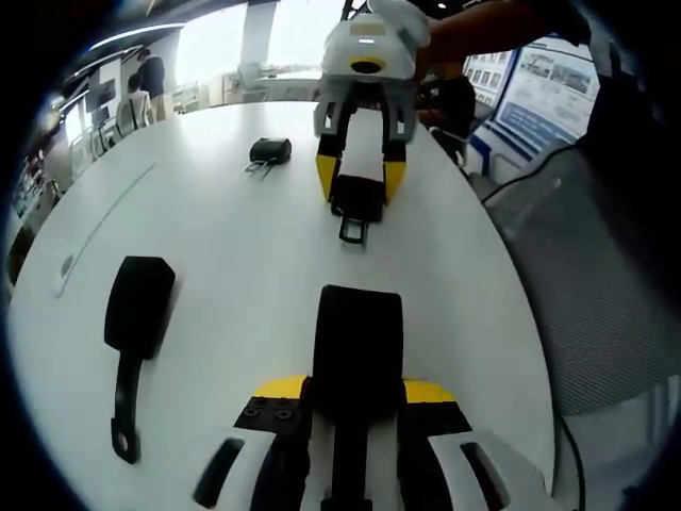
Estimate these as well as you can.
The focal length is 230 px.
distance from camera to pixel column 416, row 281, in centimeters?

It's roughly 18.1 centimeters from the lens.

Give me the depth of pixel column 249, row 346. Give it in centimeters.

Its depth is about 13.0 centimeters.

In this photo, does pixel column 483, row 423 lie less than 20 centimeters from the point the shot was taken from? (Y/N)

Y

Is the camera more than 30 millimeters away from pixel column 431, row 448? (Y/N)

Y

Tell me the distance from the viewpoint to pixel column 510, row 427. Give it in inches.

4.4 inches.

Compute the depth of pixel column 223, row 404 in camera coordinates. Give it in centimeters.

Maybe 10.4 centimeters.

